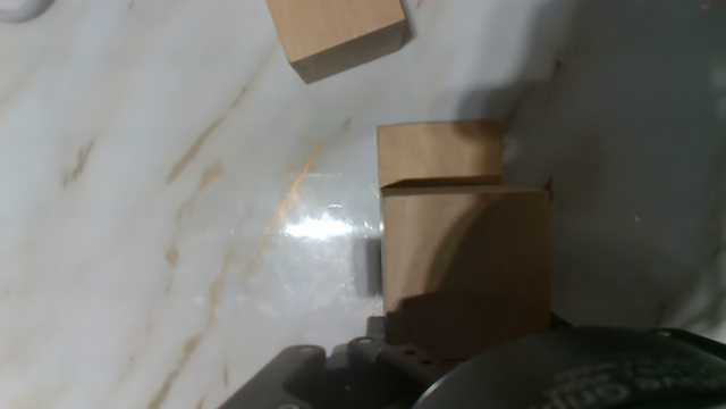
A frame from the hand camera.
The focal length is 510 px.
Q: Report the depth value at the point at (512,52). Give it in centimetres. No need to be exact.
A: 29 centimetres
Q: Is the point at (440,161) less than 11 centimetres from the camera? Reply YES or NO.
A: NO
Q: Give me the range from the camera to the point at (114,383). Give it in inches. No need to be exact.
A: 12 inches
